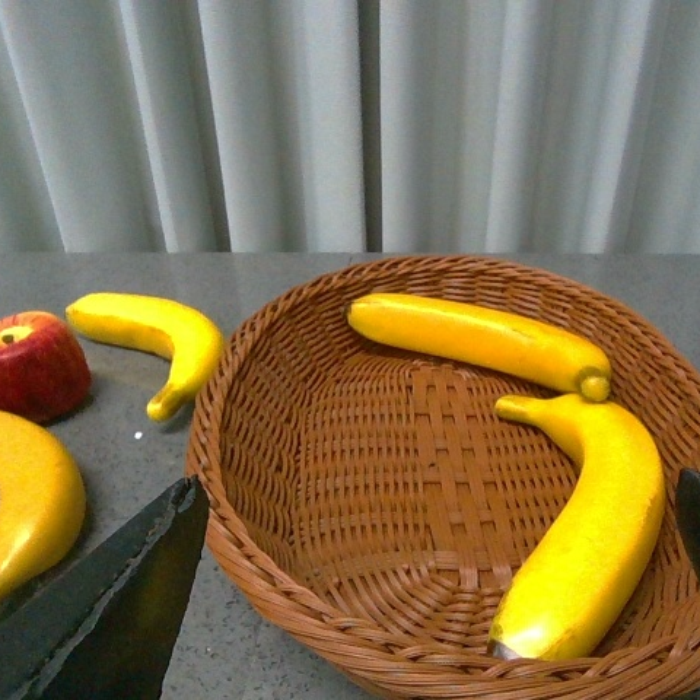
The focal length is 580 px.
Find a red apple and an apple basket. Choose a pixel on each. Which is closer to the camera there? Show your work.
Red apple: pixel (24, 365), depth ≈ 36.0 cm
Apple basket: pixel (381, 506), depth ≈ 30.3 cm
Comparison: 30.3 < 36.0
Answer: apple basket
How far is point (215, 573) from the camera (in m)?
0.278
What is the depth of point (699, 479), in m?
0.094
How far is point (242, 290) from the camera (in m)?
0.575
